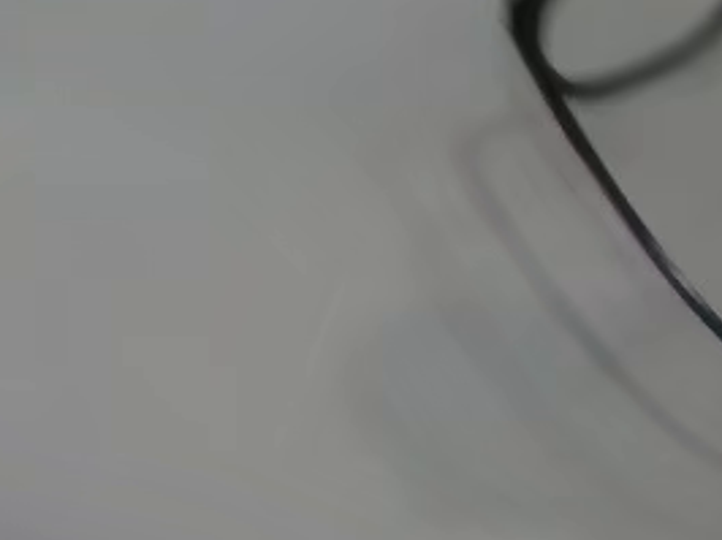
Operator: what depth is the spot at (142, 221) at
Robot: Approximately 16.6 in
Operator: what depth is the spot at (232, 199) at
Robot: Approximately 16.5 in
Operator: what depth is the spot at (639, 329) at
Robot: Approximately 14.8 in
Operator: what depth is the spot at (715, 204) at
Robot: Approximately 15.4 in
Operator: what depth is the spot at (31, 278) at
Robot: Approximately 16.4 in
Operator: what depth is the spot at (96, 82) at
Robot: Approximately 17.8 in
